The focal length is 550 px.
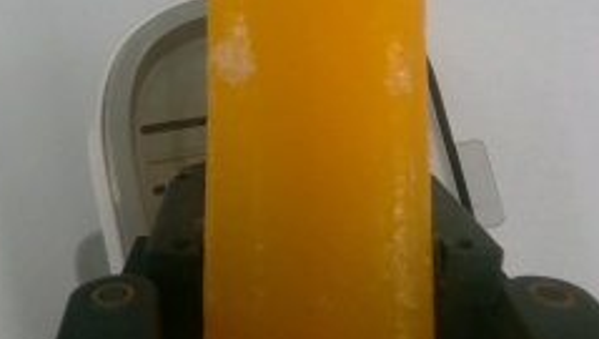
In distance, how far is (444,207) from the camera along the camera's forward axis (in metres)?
0.093

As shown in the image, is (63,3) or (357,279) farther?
(63,3)

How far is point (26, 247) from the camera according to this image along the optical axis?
0.174 meters

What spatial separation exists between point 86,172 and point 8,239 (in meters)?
0.034

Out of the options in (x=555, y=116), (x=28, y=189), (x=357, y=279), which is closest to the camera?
(x=357, y=279)

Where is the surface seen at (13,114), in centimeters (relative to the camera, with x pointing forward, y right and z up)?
(17.8, -9.8, 1.9)

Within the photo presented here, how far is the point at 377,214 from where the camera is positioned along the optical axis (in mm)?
70

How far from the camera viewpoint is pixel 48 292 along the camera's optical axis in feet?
0.569

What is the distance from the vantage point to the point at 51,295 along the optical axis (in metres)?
0.173

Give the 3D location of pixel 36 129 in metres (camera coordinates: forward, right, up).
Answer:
(0.178, -0.090, 0.014)

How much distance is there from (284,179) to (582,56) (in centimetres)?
17.1

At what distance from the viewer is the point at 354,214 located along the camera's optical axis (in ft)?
0.229

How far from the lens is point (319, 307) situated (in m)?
0.069

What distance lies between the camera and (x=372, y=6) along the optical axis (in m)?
0.071

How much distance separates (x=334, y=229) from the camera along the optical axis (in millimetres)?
70

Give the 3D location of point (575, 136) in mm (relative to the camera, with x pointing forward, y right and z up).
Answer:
(198, 95, 11)

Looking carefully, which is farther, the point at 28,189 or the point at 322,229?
the point at 28,189

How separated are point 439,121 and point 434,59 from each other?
2.3 centimetres

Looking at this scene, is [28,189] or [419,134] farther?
[28,189]

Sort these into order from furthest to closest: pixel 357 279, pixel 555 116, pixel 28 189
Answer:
1. pixel 555 116
2. pixel 28 189
3. pixel 357 279
